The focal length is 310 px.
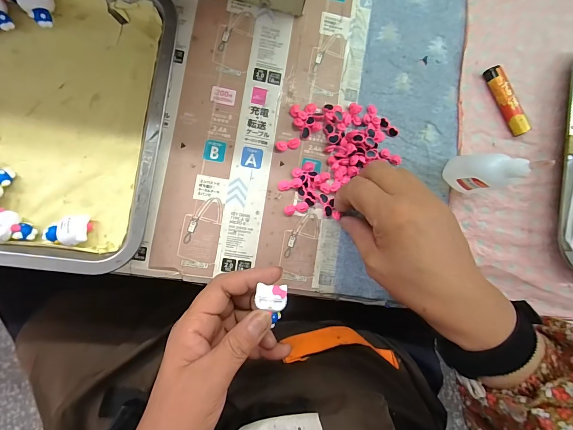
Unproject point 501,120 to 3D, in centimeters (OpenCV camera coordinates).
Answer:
(23.9, -10.5, 33.5)

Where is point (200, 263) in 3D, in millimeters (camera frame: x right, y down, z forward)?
(-81, 46, 295)

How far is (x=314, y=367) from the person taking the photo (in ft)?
1.053

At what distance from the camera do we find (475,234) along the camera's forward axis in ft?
1.092

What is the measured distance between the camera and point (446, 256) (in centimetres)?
22.5

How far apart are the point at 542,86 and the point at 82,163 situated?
501 millimetres

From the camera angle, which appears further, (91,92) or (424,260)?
(91,92)

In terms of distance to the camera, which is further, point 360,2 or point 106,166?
point 360,2

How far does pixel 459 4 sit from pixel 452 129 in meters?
0.144

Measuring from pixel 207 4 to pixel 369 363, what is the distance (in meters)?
0.410

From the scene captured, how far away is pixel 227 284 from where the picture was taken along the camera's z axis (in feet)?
0.829

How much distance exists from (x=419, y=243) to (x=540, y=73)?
307 mm

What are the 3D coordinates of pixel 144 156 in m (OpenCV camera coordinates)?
(-0.123, -0.052, 0.274)

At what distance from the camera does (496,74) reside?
0.327 metres

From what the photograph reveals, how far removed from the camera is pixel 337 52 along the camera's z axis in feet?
1.050

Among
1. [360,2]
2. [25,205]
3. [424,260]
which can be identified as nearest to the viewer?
[424,260]

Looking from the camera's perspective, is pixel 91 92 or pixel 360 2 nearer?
pixel 91 92

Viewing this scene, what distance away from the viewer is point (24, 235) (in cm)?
26.4

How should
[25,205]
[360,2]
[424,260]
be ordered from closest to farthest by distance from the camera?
[424,260]
[25,205]
[360,2]

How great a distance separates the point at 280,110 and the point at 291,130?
2.3 cm

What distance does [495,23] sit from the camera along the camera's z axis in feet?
1.111

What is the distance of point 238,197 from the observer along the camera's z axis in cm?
30.2

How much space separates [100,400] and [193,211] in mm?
285
